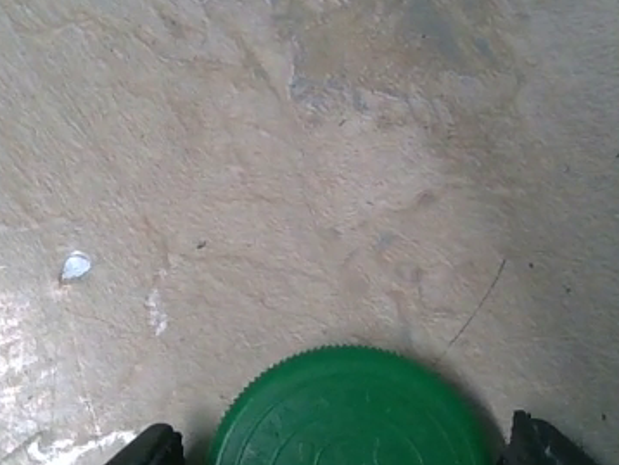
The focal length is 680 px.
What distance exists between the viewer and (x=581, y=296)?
0.10 m

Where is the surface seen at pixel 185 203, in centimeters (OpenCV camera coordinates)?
(-2.0, -0.5, 11.2)

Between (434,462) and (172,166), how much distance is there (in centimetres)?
6.2

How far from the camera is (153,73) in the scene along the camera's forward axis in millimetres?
119

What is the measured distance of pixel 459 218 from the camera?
0.11 meters

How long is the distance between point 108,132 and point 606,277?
0.280 feet

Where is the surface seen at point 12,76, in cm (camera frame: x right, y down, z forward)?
(-5.2, -2.7, 11.9)

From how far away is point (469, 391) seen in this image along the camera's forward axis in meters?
0.10

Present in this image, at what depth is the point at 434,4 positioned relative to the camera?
0.12 meters

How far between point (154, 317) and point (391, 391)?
38 millimetres

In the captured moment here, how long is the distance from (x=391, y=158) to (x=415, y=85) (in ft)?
0.05

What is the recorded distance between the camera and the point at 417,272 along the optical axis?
0.350 ft

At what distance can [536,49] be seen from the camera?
11.8 cm

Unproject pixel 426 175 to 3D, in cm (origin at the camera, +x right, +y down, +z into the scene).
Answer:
(1.9, -0.9, 11.2)

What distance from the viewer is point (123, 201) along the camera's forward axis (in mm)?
112

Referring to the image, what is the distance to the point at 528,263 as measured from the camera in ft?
0.35

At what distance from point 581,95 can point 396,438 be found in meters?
0.07

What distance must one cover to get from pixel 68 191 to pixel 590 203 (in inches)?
3.38
